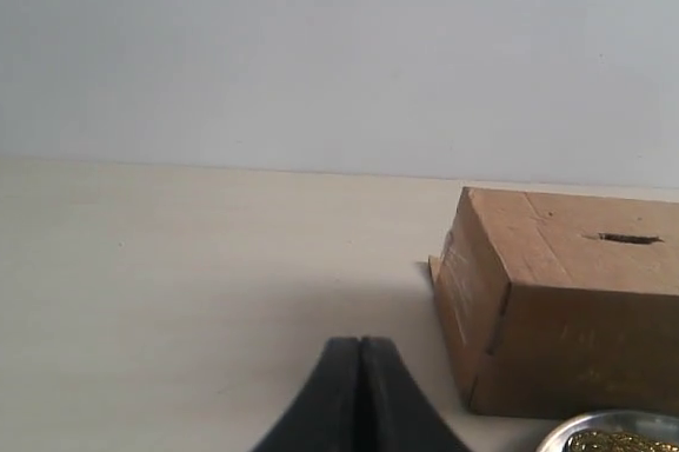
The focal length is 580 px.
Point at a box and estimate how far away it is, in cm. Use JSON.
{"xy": [581, 304], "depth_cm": 33.6}
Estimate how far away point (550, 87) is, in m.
0.669
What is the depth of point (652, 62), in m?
0.665
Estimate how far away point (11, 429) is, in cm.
33.4
